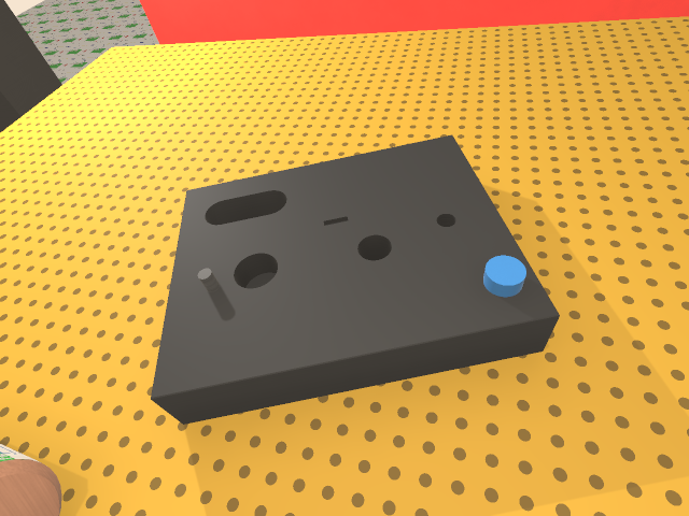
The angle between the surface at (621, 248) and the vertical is 90°.
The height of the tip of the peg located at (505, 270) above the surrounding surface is 1.0 centimeters.
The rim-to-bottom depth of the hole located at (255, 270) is 1.9 centimeters.
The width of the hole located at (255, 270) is 2.6 centimeters.
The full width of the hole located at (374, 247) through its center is 2.0 centimeters.
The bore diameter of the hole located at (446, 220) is 1.1 centimeters.
